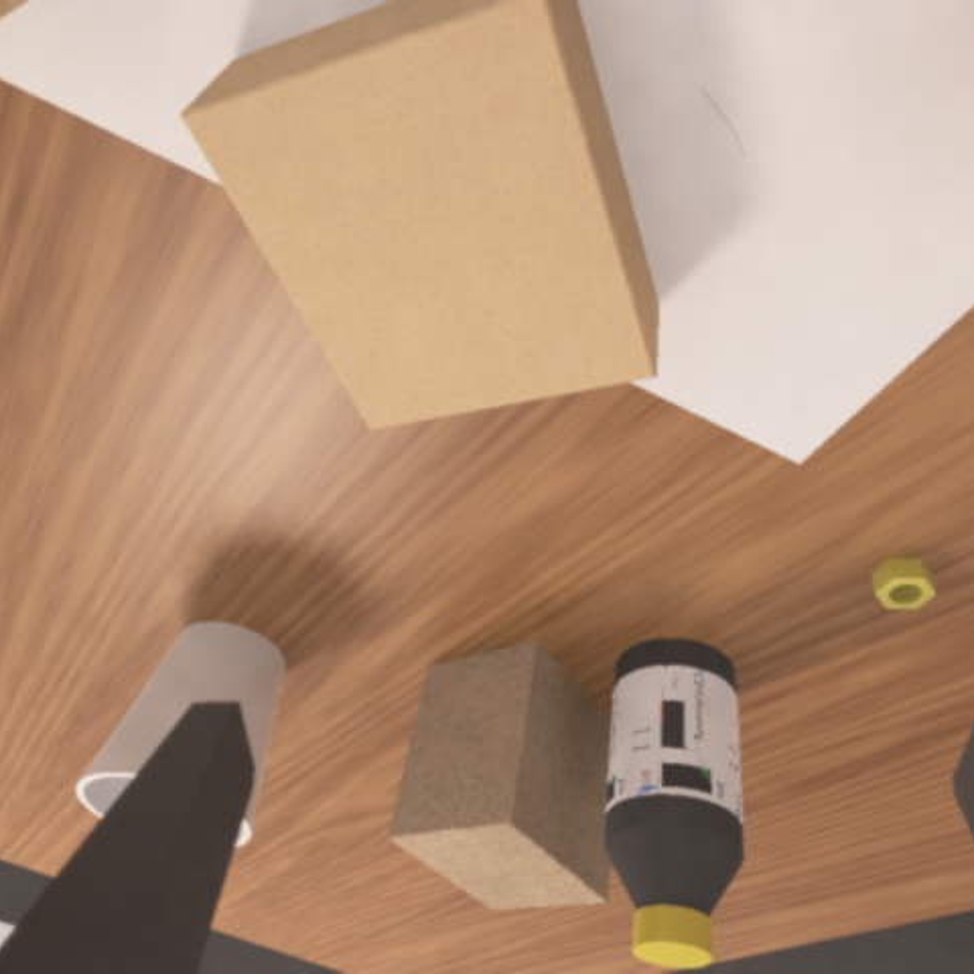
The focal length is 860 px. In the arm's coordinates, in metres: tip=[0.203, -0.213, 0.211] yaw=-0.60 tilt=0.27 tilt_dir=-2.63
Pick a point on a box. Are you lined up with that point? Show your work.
Box: pixel (441, 203)
Spot straight below the gripper: (648, 108)
Error right in the image: about -0.050 m
Error up in the image: about -0.011 m
Image right, in the arm's axes = (cos(yaw), sin(yaw)) = (cos(-0.60), sin(-0.60)) = (0.825, -0.565)
Image up, in the arm's axes = (-sin(yaw), cos(yaw)) = (0.565, 0.825)
Move = error right * image right + error up * image up = -0.050 * (0.825, -0.565) + (-0.011) * (0.565, 0.825) = (-0.047, 0.019) m
Goal = tip + move = (0.203, -0.213) + (-0.047, 0.019) = (0.156, -0.194) m
Length of the move = sqrt((-0.047)^2 + 0.019^2) = 0.051 m
Lined up (within 0.02 m)? 0.051 >= 0.02, so no
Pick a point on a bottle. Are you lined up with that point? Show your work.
Bottle: pixel (674, 794)
Spot straight below the gripper: (648, 108)
Error right in the image: about 0.038 m
Error up in the image: about -0.240 m
Image right, in the arm's axes = (cos(yaw), sin(yaw)) = (cos(-0.60), sin(-0.60)) = (0.825, -0.565)
Image up, in the arm's axes = (-sin(yaw), cos(yaw)) = (0.565, 0.825)
Move = error right * image right + error up * image up = 0.038 * (0.825, -0.565) + (-0.240) * (0.565, 0.825) = (-0.104, -0.219) m
Goal = tip + move = (0.203, -0.213) + (-0.104, -0.219) = (0.099, -0.432) m
Length of the move = sqrt((-0.104)^2 + (-0.219)^2) = 0.242 m
Lined up (within 0.02 m)? 0.242 >= 0.02, so no
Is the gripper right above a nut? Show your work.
Nut: pixel (903, 583)
Spot straight below the gripper: (648, 108)
Error right in the image: about 0.117 m
Error up in the image: about -0.172 m
Image right, in the arm's axes = (cos(yaw), sin(yaw)) = (cos(-0.60), sin(-0.60)) = (0.825, -0.565)
Image up, in the arm's axes = (-sin(yaw), cos(yaw)) = (0.565, 0.825)
Move = error right * image right + error up * image up = 0.117 * (0.825, -0.565) + (-0.172) * (0.565, 0.825) = (-0.001, -0.208) m
Goal = tip + move = (0.203, -0.213) + (-0.001, -0.208) = (0.202, -0.421) m
Length of the move = sqrt((-0.001)^2 + (-0.208)^2) = 0.208 m
Lined up (within 0.02 m)? 0.208 >= 0.02, so no
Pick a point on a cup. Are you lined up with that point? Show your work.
Cup: pixel (181, 680)
Spot straight below the gripper: (648, 108)
Error right in the image: about -0.192 m
Error up in the image: about -0.266 m
Image right, in the arm's axes = (cos(yaw), sin(yaw)) = (cos(-0.60), sin(-0.60)) = (0.825, -0.565)
Image up, in the arm's axes = (-sin(yaw), cos(yaw)) = (0.565, 0.825)
Move = error right * image right + error up * image up = -0.192 * (0.825, -0.565) + (-0.266) * (0.565, 0.825) = (-0.309, -0.111) m
Goal = tip + move = (0.203, -0.213) + (-0.309, -0.111) = (-0.106, -0.324) m
Length of the move = sqrt((-0.309)^2 + (-0.111)^2) = 0.328 m
Lined up (within 0.02 m)? 0.328 >= 0.02, so no
